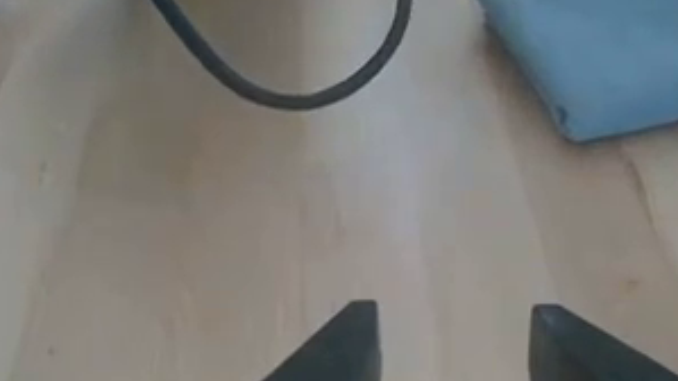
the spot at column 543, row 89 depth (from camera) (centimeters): 33
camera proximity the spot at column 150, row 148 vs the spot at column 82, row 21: spot at column 150, row 148
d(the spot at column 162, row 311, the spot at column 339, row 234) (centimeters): 7
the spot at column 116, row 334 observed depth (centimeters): 25
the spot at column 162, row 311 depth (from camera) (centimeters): 26
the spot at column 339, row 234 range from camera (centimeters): 29
